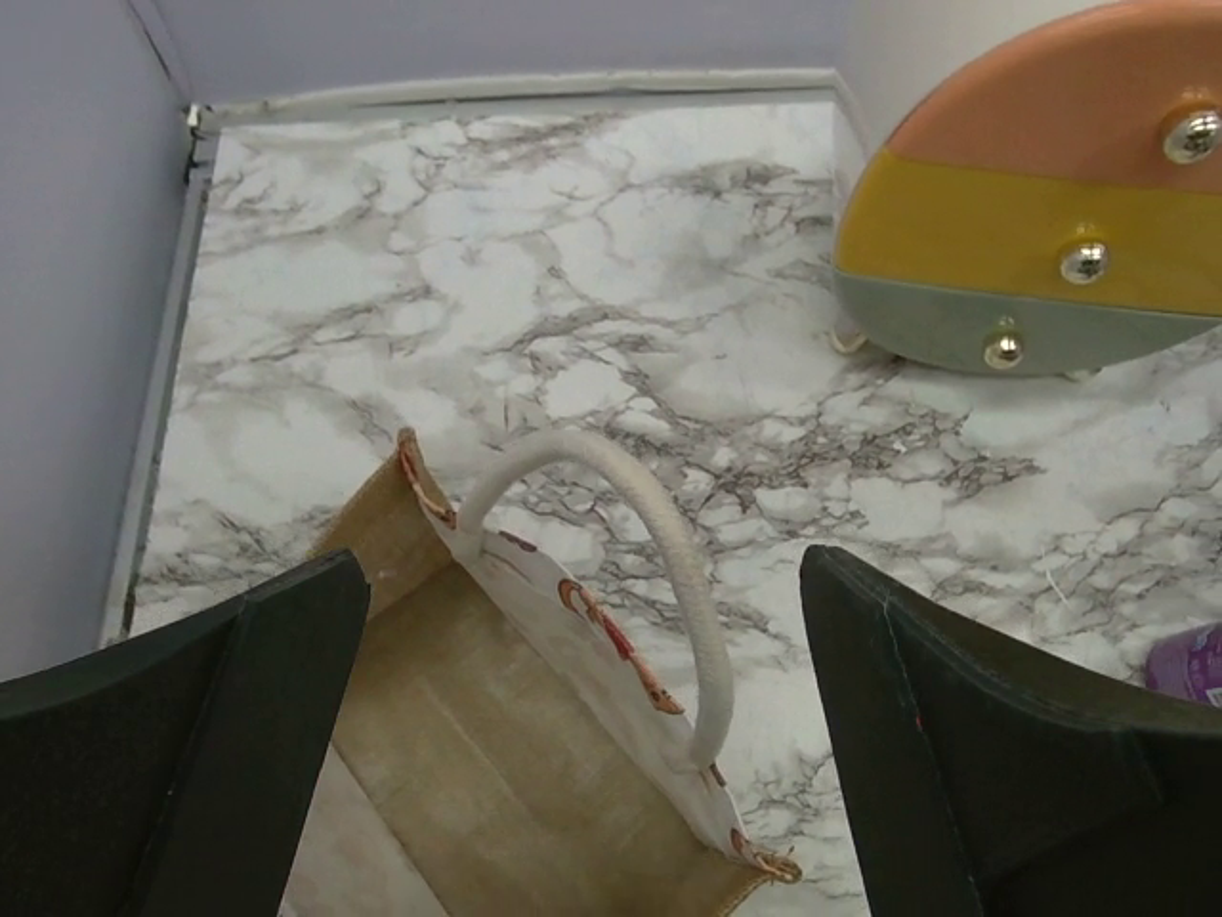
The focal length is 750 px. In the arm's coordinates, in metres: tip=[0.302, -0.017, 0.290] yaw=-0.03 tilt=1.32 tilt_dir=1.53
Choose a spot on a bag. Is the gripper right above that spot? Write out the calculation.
Bag: pixel (516, 772)
Spot straight below the gripper: (590, 726)
Offset right in the picture ~ -0.038 m
Offset up in the picture ~ -0.022 m
Picture right, in the arm's axes = (cos(yaw), sin(yaw)) = (cos(-0.03), sin(-0.03)) = (1.000, -0.030)
Picture up, in the arm's axes = (-sin(yaw), cos(yaw)) = (0.030, 1.000)
Move = offset right * picture right + offset up * picture up = -0.038 * (1.000, -0.030) + (-0.022) * (0.030, 1.000) = (-0.039, -0.021) m
Target = tip + move = (0.302, -0.017) + (-0.039, -0.021) = (0.263, -0.038) m
Distance to move = sqrt((-0.039)**2 + (-0.021)**2) = 0.044 m
Lined up (within 0.02 m)? 0.044 >= 0.02, so no
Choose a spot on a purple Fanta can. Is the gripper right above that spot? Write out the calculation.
Purple Fanta can: pixel (1186, 660)
Spot straight below the gripper: (590, 726)
Offset right in the picture ~ 0.306 m
Offset up in the picture ~ 0.025 m
Picture right, in the arm's axes = (cos(yaw), sin(yaw)) = (cos(-0.03), sin(-0.03)) = (1.000, -0.030)
Picture up, in the arm's axes = (-sin(yaw), cos(yaw)) = (0.030, 1.000)
Move = offset right * picture right + offset up * picture up = 0.306 * (1.000, -0.030) + 0.025 * (0.030, 1.000) = (0.307, 0.016) m
Target = tip + move = (0.302, -0.017) + (0.307, 0.016) = (0.609, -0.001) m
Distance to move = sqrt(0.307**2 + 0.016**2) = 0.307 m
Lined up (within 0.02 m)? 0.307 >= 0.02, so no
